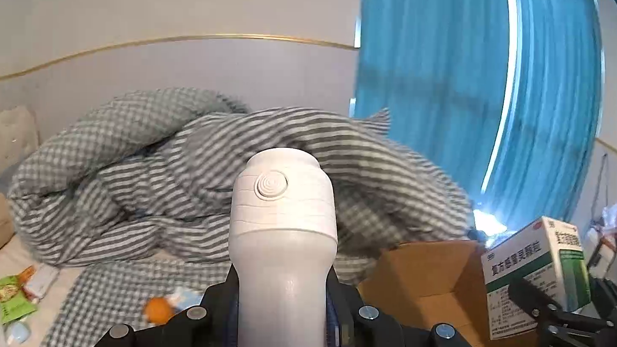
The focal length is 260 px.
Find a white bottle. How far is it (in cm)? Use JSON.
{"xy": [284, 268], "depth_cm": 8.7}
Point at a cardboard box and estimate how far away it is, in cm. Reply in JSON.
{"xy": [430, 280], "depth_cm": 46.9}
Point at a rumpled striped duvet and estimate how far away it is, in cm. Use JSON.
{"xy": [189, 178], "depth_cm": 53.2}
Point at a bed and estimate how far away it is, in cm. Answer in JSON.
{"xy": [129, 289], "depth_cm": 48.5}
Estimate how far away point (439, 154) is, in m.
1.741
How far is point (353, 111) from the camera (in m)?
1.466
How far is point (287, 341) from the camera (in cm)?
7.8
